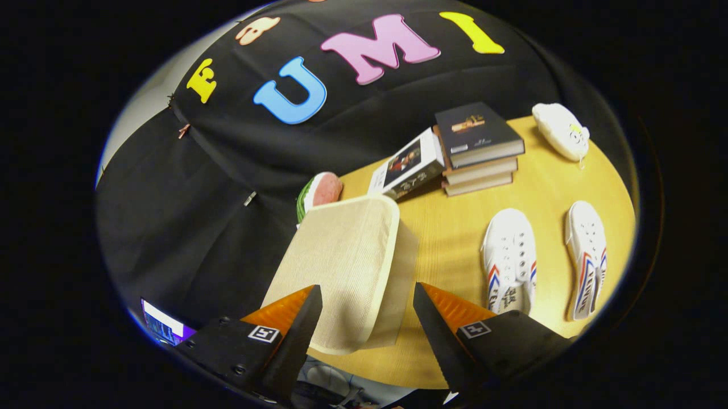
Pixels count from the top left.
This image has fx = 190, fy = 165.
proximity winner the spot at pixel (280, 233) vs the wooden table near (449, 227): the wooden table near (449, 227)
sensor-to-spot at pixel (319, 83) distance: 57.0 cm
camera range to the spot at pixel (409, 343): 25.4 cm
distance between the spot at pixel (280, 233) and the wooden table near (449, 227): 108.1 cm
